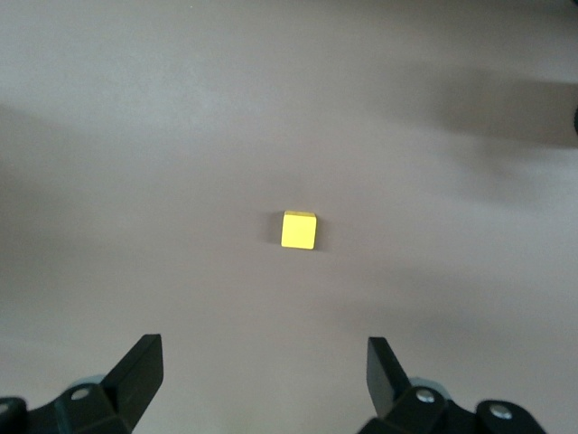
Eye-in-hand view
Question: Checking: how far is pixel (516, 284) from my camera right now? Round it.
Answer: 58 centimeters.

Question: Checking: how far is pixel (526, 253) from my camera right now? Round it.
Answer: 57 centimeters.

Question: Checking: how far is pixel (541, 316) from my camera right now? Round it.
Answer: 58 centimeters.

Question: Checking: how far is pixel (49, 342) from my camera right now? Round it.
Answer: 63 centimeters.

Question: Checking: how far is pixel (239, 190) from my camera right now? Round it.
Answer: 58 centimeters.

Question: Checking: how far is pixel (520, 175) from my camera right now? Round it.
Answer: 55 centimeters.

